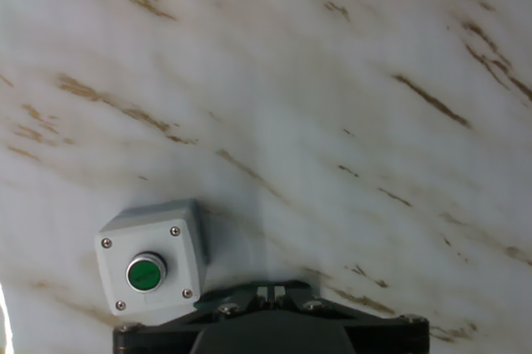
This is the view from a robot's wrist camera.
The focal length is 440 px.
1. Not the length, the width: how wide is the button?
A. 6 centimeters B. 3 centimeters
B.
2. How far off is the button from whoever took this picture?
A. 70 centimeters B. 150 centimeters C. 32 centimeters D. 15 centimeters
C.
